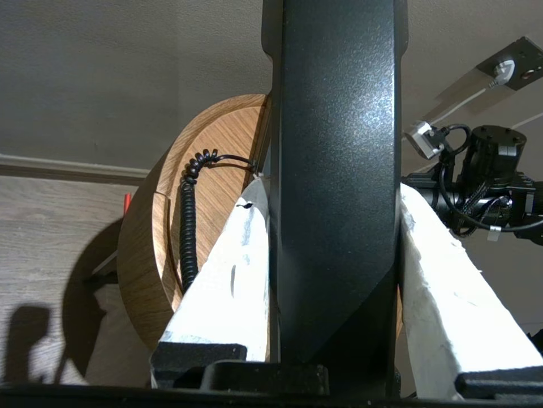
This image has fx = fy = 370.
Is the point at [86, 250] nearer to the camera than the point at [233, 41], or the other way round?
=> Pretty sure it's the point at [233, 41].
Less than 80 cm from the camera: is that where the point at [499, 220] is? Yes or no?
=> yes
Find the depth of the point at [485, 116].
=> About 84.3 cm.
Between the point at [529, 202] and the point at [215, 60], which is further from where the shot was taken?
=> That would be the point at [215, 60].
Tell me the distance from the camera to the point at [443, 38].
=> It's about 59.1 cm away.
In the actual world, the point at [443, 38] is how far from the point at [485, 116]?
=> The distance is about 34.3 cm.
